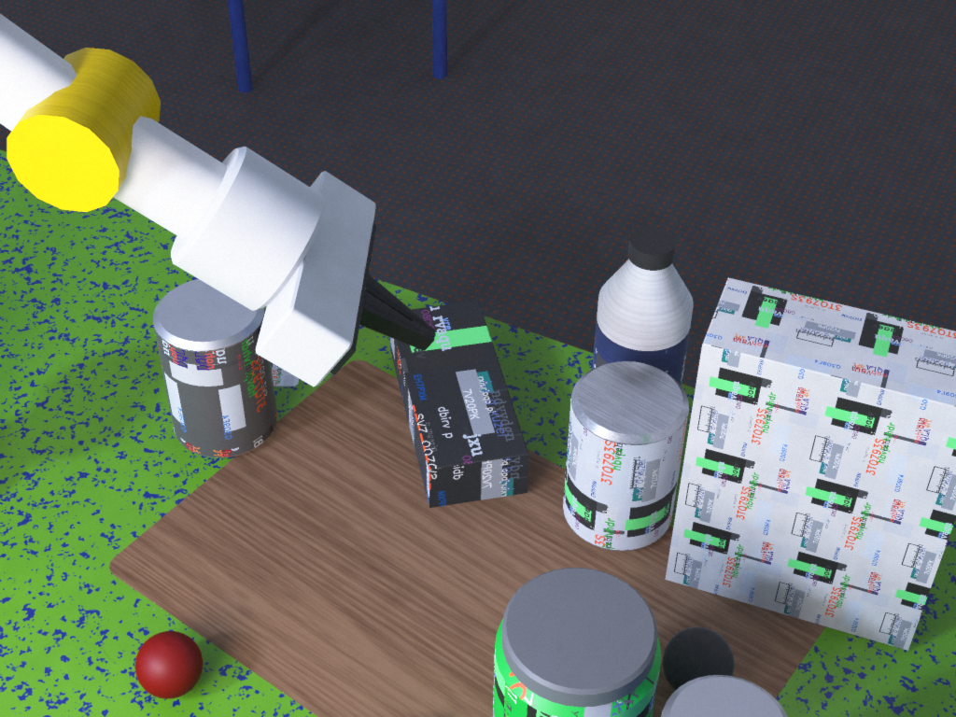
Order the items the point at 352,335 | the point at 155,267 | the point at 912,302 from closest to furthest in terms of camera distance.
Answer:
1. the point at 352,335
2. the point at 155,267
3. the point at 912,302

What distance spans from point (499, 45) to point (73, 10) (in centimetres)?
89.6

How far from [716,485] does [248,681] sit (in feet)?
1.009

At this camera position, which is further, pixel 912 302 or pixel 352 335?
pixel 912 302

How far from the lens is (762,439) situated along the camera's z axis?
32.38 inches

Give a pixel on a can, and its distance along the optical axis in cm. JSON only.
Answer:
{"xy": [214, 371], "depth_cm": 94.8}

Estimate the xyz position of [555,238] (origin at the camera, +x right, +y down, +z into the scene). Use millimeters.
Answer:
(133, -205, 2448)

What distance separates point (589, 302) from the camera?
91.62 inches

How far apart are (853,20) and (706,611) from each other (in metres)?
2.345

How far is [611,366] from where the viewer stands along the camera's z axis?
922mm

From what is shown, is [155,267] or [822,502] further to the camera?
[155,267]

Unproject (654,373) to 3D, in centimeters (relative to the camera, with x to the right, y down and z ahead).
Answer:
(11.3, 1.0, 91.7)

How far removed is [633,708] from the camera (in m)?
0.746

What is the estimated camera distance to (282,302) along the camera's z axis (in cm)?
73.3

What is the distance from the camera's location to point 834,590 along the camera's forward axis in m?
0.883

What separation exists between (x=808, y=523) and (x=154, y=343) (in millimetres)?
518

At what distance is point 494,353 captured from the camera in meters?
1.033

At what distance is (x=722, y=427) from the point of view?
0.827 metres
